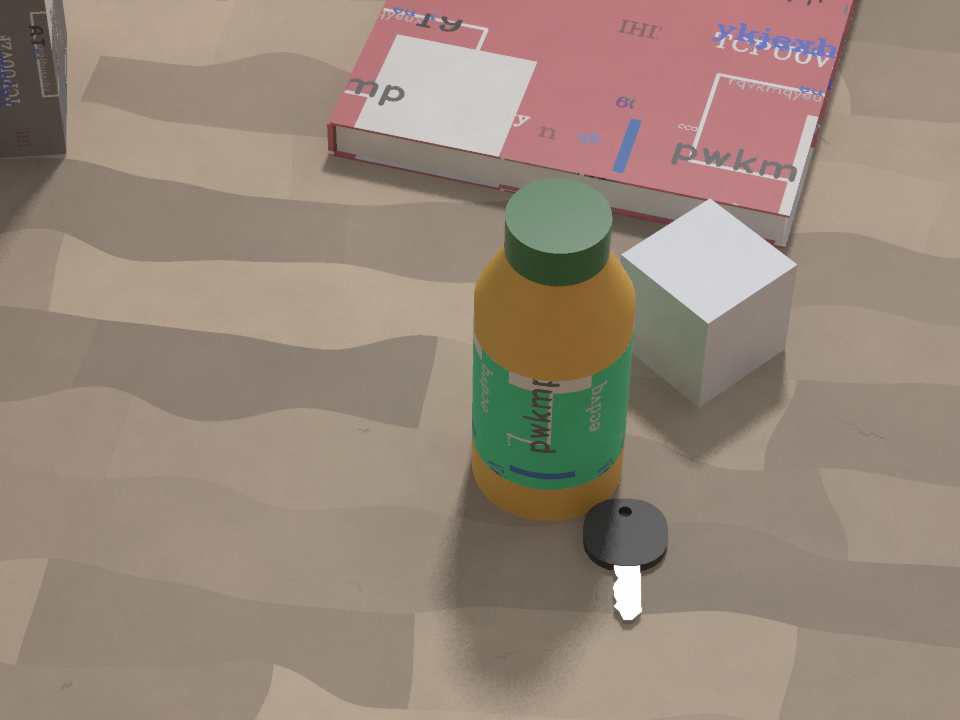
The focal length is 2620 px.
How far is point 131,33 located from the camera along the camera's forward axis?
0.943m

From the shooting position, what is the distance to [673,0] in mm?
935

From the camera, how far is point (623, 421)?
0.782 m

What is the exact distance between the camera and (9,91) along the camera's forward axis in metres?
0.876

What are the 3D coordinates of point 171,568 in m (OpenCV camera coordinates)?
(-0.092, 0.062, 0.780)

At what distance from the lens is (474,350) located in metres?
0.765

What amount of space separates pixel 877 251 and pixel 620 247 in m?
0.086

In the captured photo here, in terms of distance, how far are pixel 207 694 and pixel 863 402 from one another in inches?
9.03

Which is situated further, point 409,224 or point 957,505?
point 409,224

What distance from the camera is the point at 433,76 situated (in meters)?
0.906

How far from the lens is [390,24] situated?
36.39 inches

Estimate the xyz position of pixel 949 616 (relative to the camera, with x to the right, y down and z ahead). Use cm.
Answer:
(13.8, 7.6, 77.1)

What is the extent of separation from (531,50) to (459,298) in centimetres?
10.9

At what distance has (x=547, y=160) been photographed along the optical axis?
87.8 cm

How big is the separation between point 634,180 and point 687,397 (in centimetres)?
8.6

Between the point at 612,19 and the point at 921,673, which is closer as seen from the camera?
the point at 921,673

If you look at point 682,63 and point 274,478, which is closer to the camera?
point 274,478

